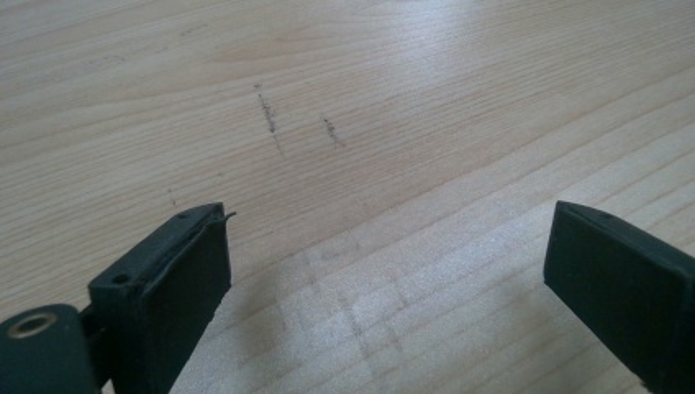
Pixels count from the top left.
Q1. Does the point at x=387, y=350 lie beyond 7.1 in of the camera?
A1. No

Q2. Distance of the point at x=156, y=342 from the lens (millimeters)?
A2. 60 mm

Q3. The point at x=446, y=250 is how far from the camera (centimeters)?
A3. 11.3 cm

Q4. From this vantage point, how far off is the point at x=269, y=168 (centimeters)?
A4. 13.2 cm

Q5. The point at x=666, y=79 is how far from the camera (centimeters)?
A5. 14.4 cm

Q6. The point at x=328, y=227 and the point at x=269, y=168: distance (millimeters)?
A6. 34 mm

